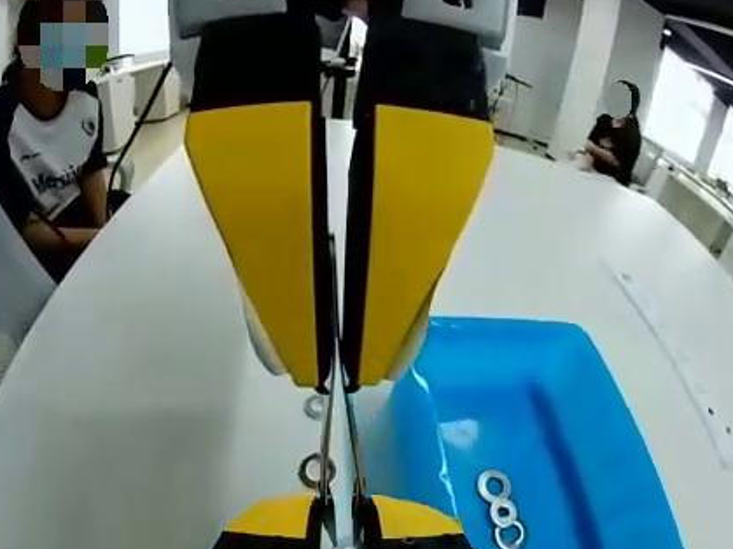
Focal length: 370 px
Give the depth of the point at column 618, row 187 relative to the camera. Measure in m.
0.788
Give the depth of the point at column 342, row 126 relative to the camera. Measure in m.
0.683
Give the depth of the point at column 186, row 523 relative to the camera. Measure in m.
0.125
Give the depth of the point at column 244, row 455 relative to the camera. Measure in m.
0.160
